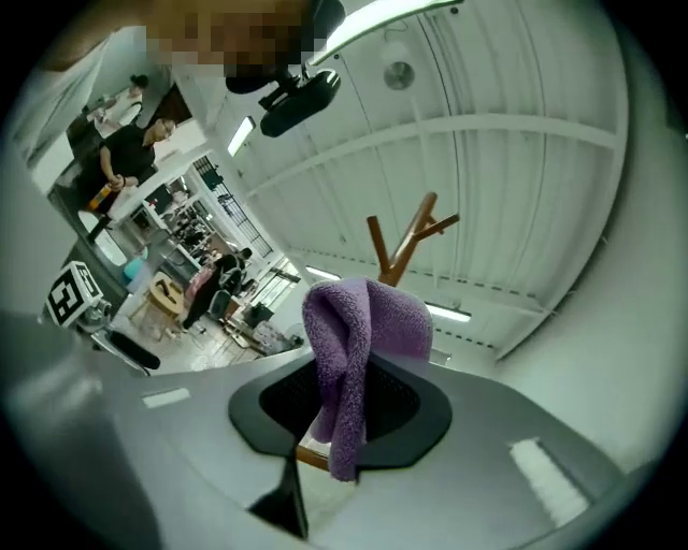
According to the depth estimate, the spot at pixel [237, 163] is two hundred eighty-eight centimetres from the camera.
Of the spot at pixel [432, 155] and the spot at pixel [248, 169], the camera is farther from the spot at pixel [248, 169].
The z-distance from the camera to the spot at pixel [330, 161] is one hundred seventy-nine centimetres.
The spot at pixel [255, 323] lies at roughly four hundred forty-one centimetres from the camera.
